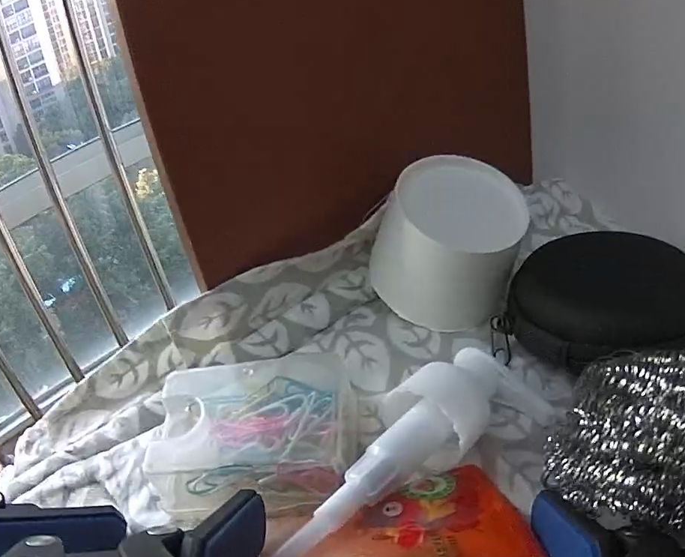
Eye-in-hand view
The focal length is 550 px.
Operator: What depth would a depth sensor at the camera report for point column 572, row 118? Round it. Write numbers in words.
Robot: twenty-seven centimetres
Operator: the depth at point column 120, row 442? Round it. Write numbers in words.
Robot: twenty centimetres
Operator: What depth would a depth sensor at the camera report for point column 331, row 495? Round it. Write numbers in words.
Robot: fourteen centimetres
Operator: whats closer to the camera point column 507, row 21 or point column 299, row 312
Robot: point column 299, row 312
